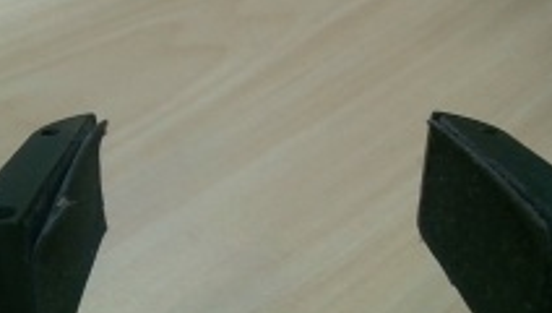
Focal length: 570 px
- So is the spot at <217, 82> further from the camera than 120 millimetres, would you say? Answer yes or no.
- yes
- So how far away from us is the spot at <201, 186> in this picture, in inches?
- 7.9 inches
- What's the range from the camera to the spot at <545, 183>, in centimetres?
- 7.9 centimetres
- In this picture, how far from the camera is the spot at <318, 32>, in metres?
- 0.256 metres
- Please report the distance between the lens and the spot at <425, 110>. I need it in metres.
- 0.250 metres
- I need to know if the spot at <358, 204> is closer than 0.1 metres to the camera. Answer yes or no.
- no
